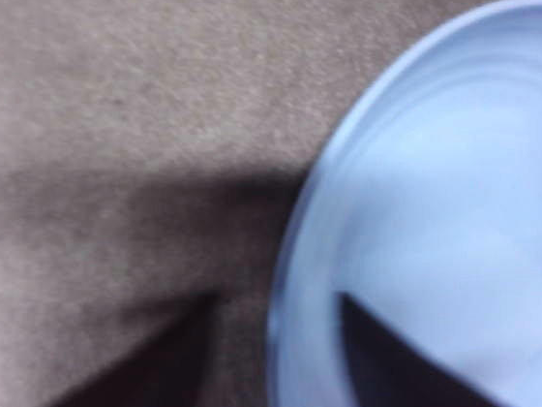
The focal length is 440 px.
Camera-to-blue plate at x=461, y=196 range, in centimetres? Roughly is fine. 16 centimetres
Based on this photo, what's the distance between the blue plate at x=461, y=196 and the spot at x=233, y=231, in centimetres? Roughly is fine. 9 centimetres
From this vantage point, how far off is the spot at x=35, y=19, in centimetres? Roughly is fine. 10 centimetres
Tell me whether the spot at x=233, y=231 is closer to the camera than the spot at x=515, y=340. yes
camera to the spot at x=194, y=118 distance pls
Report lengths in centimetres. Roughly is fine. 12 centimetres
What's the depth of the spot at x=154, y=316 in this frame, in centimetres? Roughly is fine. 12 centimetres
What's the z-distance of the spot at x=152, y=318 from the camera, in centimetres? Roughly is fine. 12 centimetres
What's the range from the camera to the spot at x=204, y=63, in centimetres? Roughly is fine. 12 centimetres
